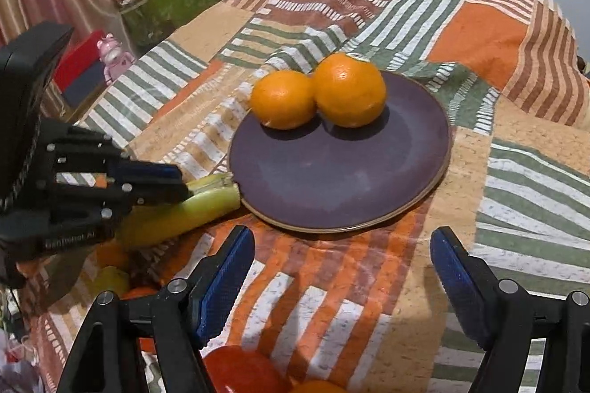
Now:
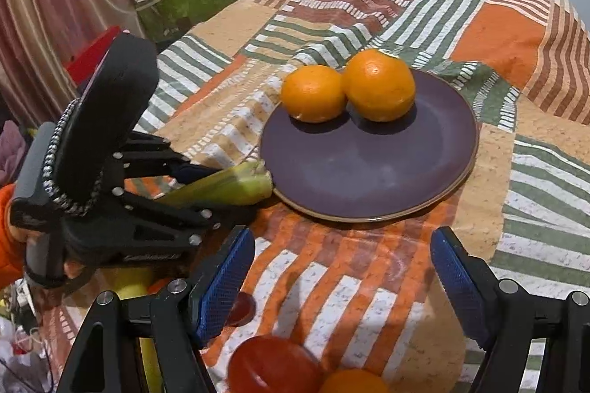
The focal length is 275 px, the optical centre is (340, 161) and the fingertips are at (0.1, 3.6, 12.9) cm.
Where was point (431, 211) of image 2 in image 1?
[400, 220]
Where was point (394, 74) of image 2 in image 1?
[362, 79]
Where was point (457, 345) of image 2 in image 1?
[425, 358]
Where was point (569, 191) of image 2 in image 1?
[549, 196]
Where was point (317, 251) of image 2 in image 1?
[284, 261]
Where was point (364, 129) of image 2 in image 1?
[335, 136]
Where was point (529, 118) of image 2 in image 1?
[508, 120]
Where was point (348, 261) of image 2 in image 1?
[315, 272]
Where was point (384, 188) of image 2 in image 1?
[352, 196]
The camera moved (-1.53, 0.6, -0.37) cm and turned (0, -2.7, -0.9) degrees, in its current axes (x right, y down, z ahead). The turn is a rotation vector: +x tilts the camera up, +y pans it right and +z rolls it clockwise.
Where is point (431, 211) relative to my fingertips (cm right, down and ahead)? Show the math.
Match in image 1: (400, 220)
Lens distortion: too large to triangulate
Depth by eye ~ 17.8 cm
Right of the camera ~ 6.2 cm
Down from the camera ~ 3.4 cm
From the fingertips = (right, down, depth) - fingertips = (6.2, 3.4, 17.8) - (0.1, 3.6, 12.9) = (6.1, -0.2, 4.9) cm
Is that point where the fingertips would close? no
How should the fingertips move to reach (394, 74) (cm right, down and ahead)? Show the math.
Match in image 1: (362, 79)
Lens distortion: too large to triangulate
Depth by eye ~ 21.6 cm
Right of the camera ~ 4.4 cm
Down from the camera ~ -7.2 cm
From the fingertips = (right, down, depth) - fingertips = (4.4, -7.2, 21.6) - (0.1, 3.6, 12.9) = (4.3, -10.8, 8.7) cm
Is that point where the fingertips would close? no
